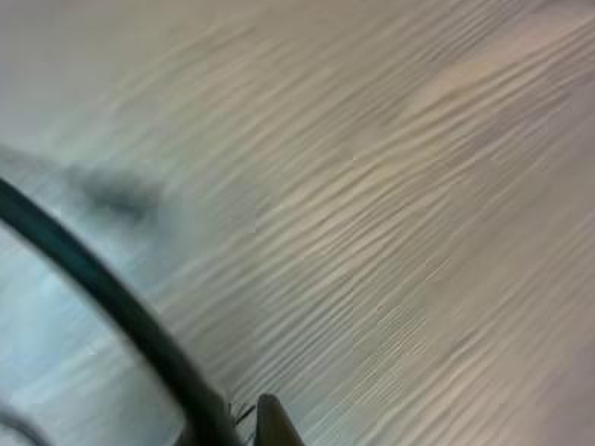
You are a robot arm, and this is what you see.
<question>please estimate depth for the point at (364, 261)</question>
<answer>35.0 cm</answer>
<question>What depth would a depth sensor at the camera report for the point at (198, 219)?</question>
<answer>31.8 cm</answer>
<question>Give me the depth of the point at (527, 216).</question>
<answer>39.8 cm</answer>
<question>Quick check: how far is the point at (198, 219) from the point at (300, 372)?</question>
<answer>12.0 cm</answer>
